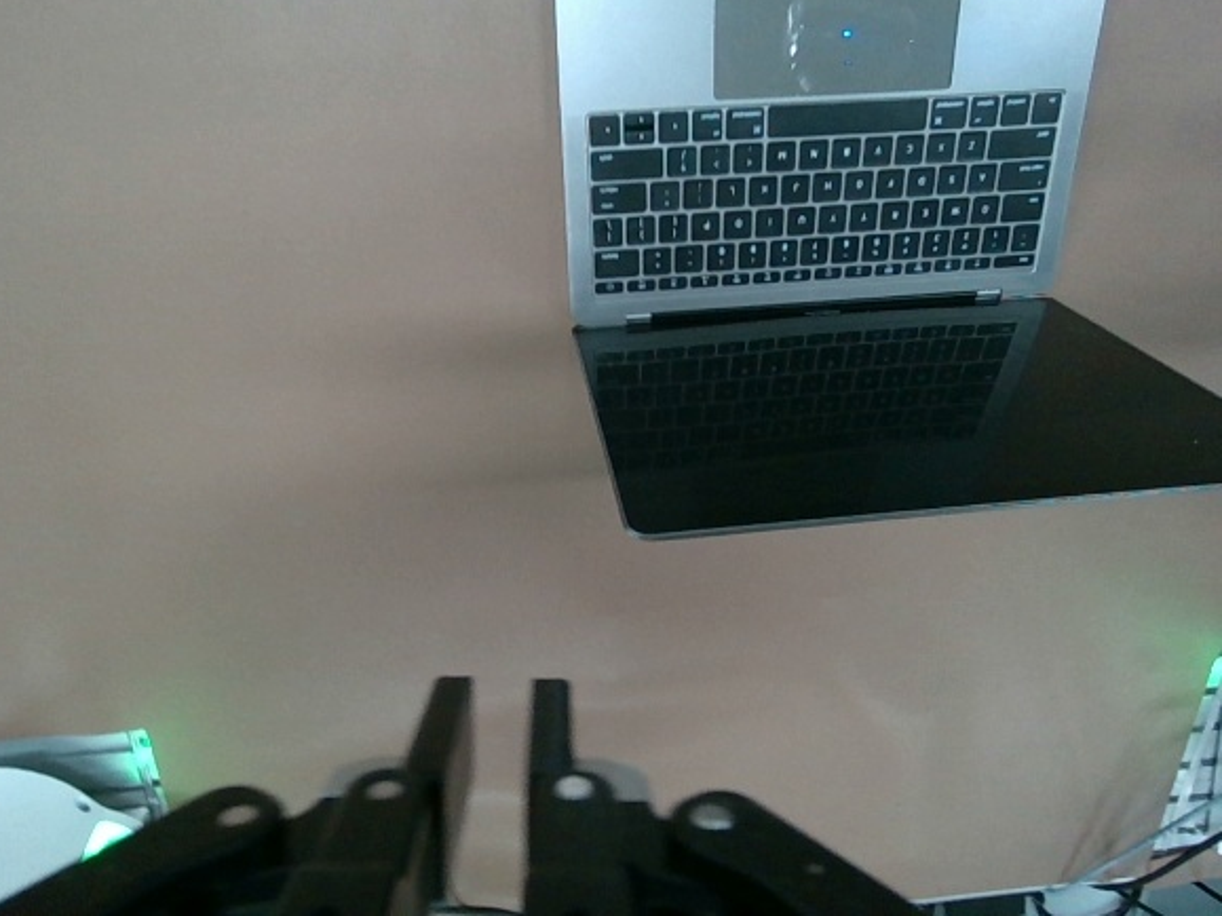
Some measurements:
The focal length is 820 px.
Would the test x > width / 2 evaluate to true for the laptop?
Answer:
yes
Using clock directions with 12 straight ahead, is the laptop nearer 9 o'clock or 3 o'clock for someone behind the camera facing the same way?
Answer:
3 o'clock
